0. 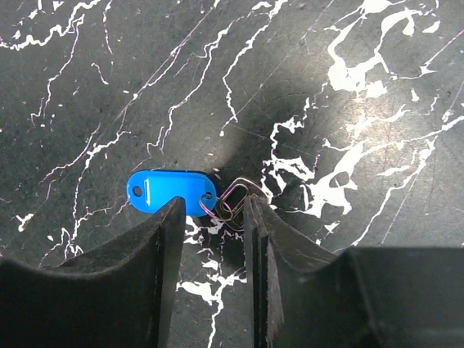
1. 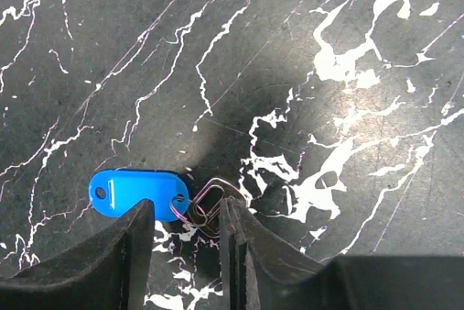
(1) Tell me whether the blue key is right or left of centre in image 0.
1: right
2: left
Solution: 2: left
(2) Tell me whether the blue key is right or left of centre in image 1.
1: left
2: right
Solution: 1: left
